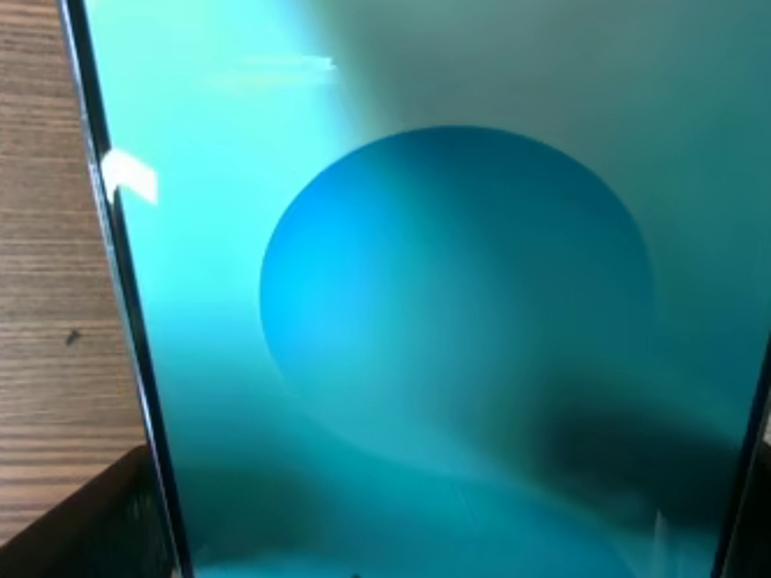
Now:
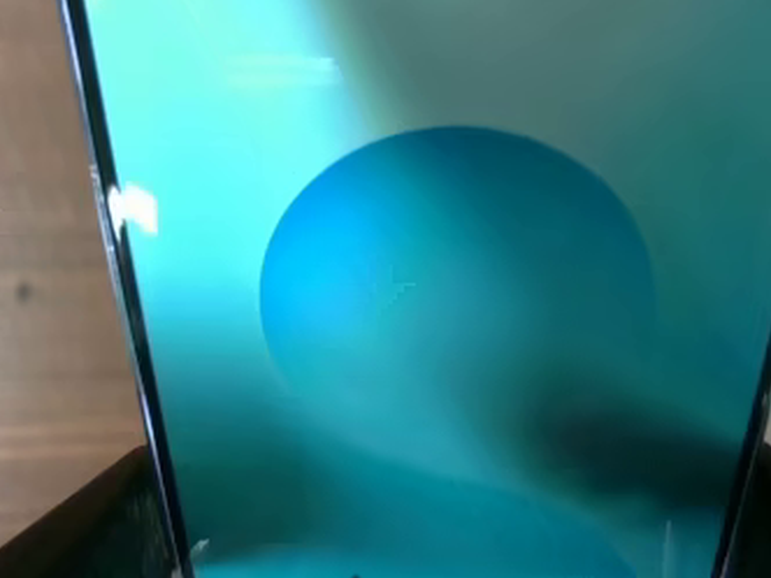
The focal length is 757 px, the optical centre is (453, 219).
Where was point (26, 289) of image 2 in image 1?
[76, 337]
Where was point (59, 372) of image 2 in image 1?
[101, 416]
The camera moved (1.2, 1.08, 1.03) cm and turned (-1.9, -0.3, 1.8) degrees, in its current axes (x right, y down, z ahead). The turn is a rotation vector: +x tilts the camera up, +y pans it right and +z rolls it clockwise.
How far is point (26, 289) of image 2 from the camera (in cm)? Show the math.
In image 1: (76, 337)
Lens distortion: small
With the camera's turn undone = (76, 337) rotated by (1.9, 0.3, -1.8) degrees = (86, 323)
Shift in x = 86 - 26 = 60 px
Pixels from centre = 86 - 453 = -367 px
Depth = (focal length × move right - pixels from centre × move ahead) / shift = (757 × 1.2 - (-367) × 1.03) / 60 = (908.4 - (-378.01)) / 60 = 1286.41 / 60 = 21.4 cm
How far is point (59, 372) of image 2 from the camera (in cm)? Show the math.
In image 1: (101, 416)
Lens distortion: small
With the camera's turn undone = (101, 416) rotated by (1.9, 0.3, -1.8) degrees = (115, 400)
Shift in x = 115 - 59 = 56 px
Pixels from centre = 115 - 453 = -338 px
Depth = (focal length × move right - pixels from centre × move ahead) / shift = (757 × 1.2 - (-338) × 1.03) / 56 = (908.4 - (-348.14)) / 56 = 1256.54 / 56 = 22.4 cm
